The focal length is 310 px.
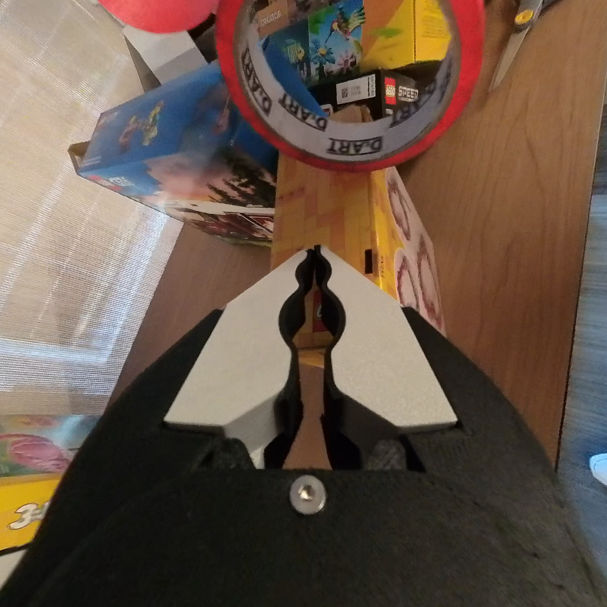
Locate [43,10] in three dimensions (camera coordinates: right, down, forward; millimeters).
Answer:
(-371, -422, 429)

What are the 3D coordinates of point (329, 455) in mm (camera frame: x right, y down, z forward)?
(28, 149, 321)

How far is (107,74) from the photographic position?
20.01 inches

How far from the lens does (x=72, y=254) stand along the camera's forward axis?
1.616ft

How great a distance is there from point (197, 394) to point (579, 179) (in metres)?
0.35

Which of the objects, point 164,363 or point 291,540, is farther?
point 164,363

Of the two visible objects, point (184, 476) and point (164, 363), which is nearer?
point (184, 476)

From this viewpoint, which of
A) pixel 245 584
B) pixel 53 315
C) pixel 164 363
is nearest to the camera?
pixel 245 584

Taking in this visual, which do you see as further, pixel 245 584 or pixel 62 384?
pixel 62 384

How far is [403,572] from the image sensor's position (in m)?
0.04

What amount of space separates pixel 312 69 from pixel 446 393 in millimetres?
341

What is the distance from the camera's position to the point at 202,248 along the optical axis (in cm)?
55.4

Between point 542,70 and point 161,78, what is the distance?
19.85 inches

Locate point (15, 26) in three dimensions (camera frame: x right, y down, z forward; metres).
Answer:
(-0.391, -0.380, 0.412)

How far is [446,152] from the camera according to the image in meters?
0.34

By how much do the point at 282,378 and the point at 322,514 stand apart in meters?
0.03

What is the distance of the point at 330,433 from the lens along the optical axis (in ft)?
1.06

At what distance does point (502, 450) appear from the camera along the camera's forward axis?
60 mm

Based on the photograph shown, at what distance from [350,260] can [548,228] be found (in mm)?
233

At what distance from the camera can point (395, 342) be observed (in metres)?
0.08

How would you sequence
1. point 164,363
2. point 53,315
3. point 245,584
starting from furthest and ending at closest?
point 53,315 → point 164,363 → point 245,584

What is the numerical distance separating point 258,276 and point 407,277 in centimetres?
29.8

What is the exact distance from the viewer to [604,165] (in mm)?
1193
